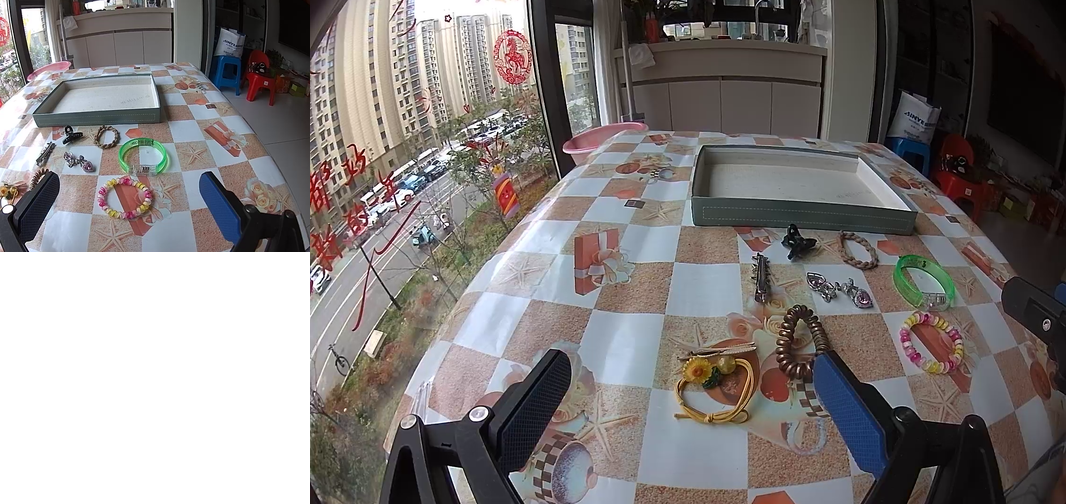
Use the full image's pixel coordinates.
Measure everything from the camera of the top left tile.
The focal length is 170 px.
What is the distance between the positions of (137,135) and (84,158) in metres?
0.11

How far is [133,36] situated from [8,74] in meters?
1.20

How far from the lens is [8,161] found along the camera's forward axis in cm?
22.9

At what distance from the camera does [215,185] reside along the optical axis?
9.1cm

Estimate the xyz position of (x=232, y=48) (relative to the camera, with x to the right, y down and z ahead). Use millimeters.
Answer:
(830, -785, 1449)

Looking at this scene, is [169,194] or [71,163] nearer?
[169,194]

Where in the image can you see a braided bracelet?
[106, 137]

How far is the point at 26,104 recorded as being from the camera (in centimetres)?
39.9

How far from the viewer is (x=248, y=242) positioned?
0.05 meters

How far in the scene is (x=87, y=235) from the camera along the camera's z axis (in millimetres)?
157

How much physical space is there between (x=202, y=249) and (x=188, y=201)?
0.234 feet

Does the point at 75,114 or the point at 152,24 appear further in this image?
the point at 152,24

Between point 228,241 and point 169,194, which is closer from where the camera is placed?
point 228,241

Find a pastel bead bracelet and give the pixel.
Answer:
[124,197]

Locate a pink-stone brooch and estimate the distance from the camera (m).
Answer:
(79, 161), 0.242 m

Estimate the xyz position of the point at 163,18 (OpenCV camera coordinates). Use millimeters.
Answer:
(116, -1035, 1370)

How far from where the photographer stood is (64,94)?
462 mm

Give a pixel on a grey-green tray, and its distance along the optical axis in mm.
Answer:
(95, 119), 325 mm

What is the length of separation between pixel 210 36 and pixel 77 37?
132.4 centimetres

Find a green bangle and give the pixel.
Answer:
(142, 156)

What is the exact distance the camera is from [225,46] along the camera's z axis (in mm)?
1477

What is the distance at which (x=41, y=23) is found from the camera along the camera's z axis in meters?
1.18
